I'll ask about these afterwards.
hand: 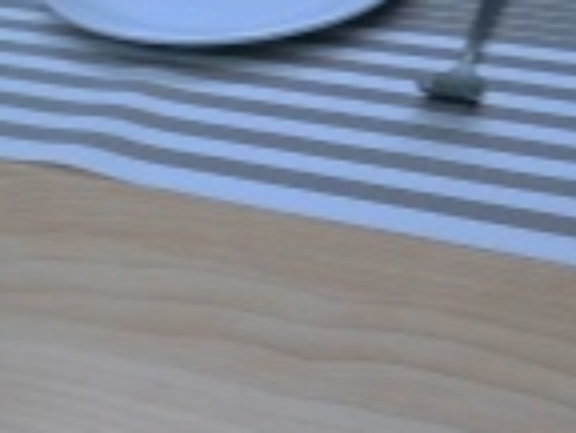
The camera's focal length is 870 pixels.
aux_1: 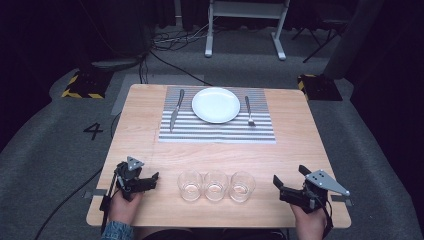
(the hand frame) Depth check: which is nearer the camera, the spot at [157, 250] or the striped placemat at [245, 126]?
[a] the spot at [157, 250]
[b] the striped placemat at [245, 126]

[a] the spot at [157, 250]

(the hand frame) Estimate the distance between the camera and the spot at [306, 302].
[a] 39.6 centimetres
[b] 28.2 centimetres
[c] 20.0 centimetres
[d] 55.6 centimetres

[b] 28.2 centimetres

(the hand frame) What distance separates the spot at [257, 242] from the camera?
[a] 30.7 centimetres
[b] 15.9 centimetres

[a] 30.7 centimetres

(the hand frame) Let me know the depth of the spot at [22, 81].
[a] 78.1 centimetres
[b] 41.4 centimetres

[b] 41.4 centimetres

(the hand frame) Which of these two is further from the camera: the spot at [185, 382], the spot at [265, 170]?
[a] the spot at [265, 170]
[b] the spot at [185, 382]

[a] the spot at [265, 170]

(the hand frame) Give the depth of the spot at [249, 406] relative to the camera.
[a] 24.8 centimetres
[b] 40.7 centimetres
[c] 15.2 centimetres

[a] 24.8 centimetres

